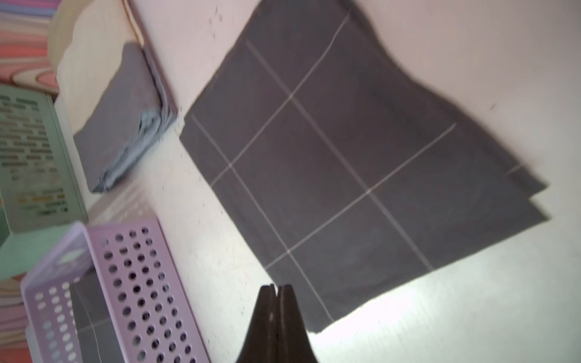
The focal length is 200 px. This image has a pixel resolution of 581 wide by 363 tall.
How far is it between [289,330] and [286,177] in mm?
131

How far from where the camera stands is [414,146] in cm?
14.6

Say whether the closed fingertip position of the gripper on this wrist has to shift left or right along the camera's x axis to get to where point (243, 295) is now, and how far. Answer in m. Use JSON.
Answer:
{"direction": "left", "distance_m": 0.045}

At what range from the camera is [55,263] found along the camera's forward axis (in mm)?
294

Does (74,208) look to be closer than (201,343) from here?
No

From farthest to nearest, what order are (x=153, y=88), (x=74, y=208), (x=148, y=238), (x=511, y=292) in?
(x=74, y=208), (x=148, y=238), (x=153, y=88), (x=511, y=292)

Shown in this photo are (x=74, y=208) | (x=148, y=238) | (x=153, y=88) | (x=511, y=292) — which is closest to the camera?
(x=511, y=292)

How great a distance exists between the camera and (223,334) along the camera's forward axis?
247 mm

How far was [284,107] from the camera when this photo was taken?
0.610 feet

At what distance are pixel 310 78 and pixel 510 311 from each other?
210 mm

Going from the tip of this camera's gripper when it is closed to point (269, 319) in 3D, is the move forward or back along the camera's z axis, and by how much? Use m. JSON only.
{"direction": "back", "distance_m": 0.025}

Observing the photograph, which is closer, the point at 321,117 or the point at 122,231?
the point at 321,117

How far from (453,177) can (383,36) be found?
4.23 inches

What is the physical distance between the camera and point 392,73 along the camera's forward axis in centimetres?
15.1

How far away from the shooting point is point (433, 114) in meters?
0.141

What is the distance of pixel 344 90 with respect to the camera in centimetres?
16.4

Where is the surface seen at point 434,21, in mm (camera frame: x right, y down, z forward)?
(105, -103, 140)

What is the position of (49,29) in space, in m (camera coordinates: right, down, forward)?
(-0.406, -0.246, 0.353)

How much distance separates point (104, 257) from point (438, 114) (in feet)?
1.123

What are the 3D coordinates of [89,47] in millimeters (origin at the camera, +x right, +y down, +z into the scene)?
(-297, -192, 311)

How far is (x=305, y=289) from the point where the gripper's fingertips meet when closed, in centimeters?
10.6

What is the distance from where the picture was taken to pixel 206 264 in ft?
0.820

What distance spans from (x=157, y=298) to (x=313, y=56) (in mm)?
301

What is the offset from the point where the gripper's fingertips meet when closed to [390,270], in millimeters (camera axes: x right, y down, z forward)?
(83, 14, 64)

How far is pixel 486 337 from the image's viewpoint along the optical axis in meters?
0.141

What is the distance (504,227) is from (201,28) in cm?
31.2

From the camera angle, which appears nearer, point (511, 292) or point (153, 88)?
point (511, 292)
